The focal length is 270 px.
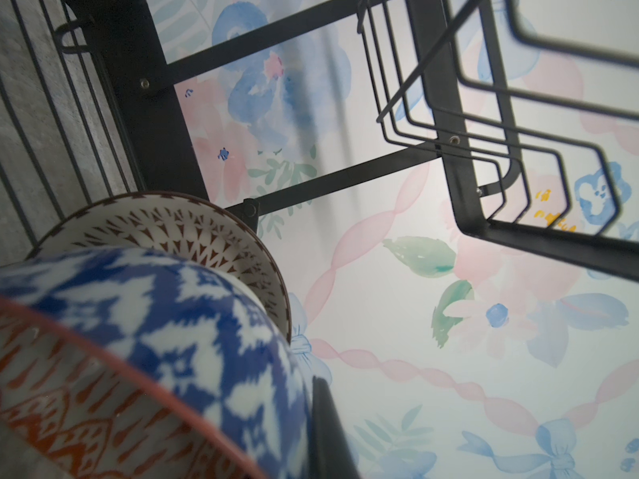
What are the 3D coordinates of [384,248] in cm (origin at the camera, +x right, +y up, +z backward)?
(7.6, -1.0, -32.8)

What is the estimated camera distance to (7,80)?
0.133 metres

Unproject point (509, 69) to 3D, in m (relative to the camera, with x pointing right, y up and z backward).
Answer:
(0.195, 0.165, -0.291)

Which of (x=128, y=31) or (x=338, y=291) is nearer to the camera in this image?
(x=128, y=31)

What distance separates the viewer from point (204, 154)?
291 millimetres

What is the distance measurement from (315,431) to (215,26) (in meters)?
0.333

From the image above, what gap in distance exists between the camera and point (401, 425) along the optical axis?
386 millimetres

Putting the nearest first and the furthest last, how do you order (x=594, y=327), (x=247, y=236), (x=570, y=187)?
1. (x=247, y=236)
2. (x=570, y=187)
3. (x=594, y=327)

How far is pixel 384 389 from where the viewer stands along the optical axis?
0.372 m

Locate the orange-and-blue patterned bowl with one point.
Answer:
[153,331]

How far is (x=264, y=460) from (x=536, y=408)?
0.489 m

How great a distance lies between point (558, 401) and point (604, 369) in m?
0.067

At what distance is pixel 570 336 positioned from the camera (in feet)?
1.195

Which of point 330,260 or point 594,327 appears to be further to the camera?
point 594,327

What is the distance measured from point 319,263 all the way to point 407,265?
0.355 feet

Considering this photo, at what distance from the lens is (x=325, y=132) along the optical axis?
29.5 centimetres

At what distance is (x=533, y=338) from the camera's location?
36.4 centimetres

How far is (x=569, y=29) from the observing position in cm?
28.7
